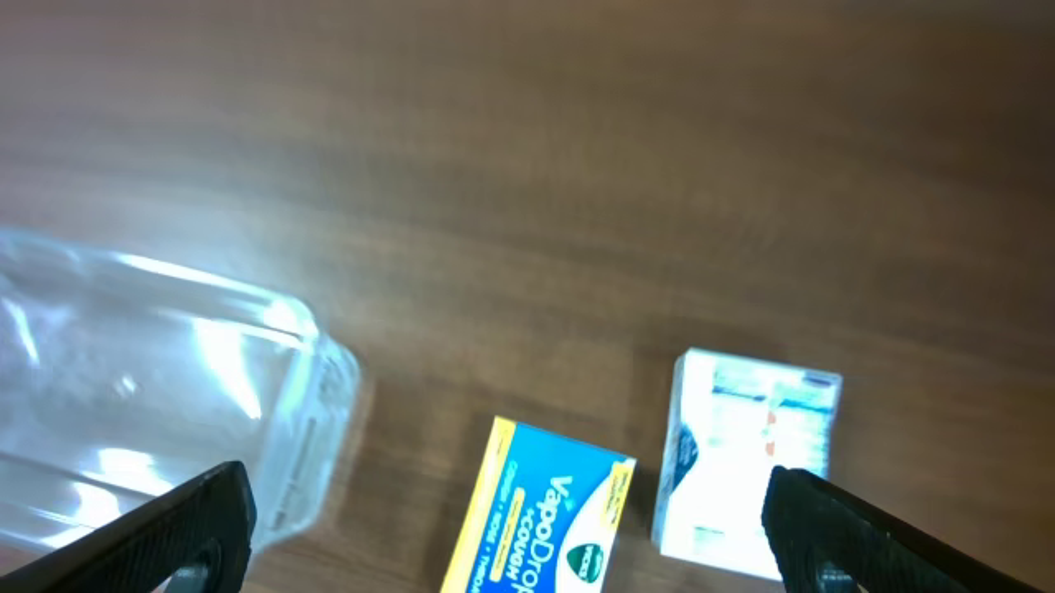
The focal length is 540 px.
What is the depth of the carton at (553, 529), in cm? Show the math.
Physical span ≈ 7.8 cm
Edges: (468, 503), (611, 547)
Span in pixels = √((611 − 468)² + (547 − 503)²) = 150 px
Distance from the camera = focal length × physical span ÷ span in pixels = 540 × 7.8 ÷ 150 = 28.1 cm
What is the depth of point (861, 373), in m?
0.325
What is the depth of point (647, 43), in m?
0.400
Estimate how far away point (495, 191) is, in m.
0.369
